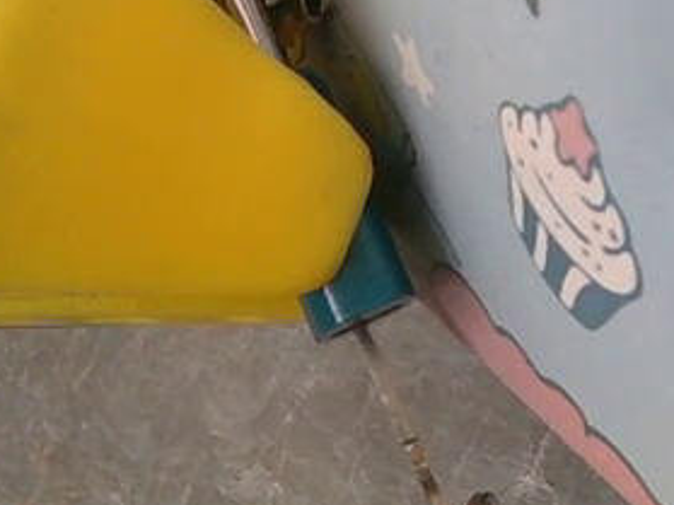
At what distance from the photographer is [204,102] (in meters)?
0.08

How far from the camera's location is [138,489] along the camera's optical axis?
26.6cm

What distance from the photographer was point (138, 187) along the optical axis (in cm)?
7.7

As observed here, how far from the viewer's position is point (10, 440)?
1.061ft

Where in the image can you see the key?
(436, 501)

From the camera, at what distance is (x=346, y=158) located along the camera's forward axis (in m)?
0.09

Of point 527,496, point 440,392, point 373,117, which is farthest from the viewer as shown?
point 440,392

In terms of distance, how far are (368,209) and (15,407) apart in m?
0.27

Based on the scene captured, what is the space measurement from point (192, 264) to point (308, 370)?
164 millimetres

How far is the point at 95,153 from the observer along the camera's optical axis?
7.5 cm

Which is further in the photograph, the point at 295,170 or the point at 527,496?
the point at 527,496

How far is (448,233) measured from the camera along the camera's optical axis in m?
0.09

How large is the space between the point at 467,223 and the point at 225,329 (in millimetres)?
198

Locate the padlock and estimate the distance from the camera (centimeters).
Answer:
[353,300], 9.1 centimeters

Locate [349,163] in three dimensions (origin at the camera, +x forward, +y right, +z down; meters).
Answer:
(0.086, 0.001, -0.008)

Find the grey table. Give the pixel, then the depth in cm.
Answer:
(59, 494), 29.0 cm

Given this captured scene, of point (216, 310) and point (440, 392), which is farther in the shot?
point (440, 392)

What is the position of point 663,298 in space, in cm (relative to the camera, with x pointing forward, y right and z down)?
(5.8, 2.1, 0.3)

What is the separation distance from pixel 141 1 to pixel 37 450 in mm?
261

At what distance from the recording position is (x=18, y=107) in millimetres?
72
